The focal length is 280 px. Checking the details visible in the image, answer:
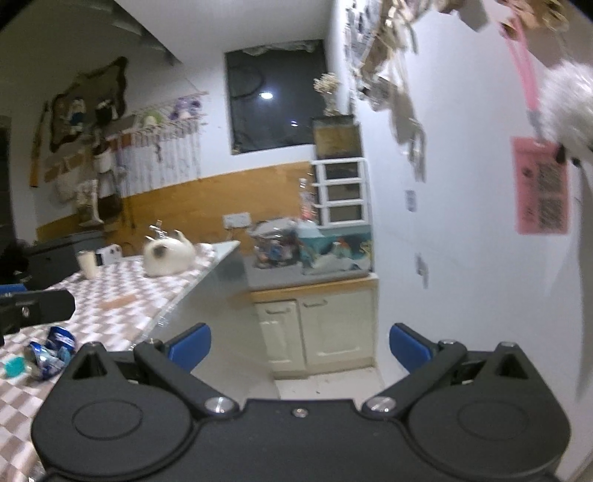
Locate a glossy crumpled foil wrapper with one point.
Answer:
[50, 352]

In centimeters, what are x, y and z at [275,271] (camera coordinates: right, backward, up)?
(-13.5, -133.6, -6.7)

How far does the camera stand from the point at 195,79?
1481 mm

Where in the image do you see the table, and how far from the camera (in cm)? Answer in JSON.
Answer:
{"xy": [122, 282], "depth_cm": 70.2}

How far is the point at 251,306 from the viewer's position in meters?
1.06

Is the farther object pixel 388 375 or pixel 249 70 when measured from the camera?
pixel 249 70

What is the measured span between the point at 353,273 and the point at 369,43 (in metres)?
0.92

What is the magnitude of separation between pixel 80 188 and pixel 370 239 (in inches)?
82.78

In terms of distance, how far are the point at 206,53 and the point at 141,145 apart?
783mm

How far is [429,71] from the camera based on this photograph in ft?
1.39

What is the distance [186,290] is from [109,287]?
324 mm

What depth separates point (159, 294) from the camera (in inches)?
22.57

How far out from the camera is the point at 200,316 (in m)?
0.62

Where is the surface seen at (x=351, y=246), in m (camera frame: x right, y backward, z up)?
(0.211, -1.197, 0.050)

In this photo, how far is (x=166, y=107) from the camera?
1492 millimetres

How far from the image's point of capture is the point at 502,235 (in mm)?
330

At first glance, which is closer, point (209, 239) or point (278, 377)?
point (278, 377)

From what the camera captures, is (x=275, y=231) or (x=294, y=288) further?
(x=275, y=231)

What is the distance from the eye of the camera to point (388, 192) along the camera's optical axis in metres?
0.87
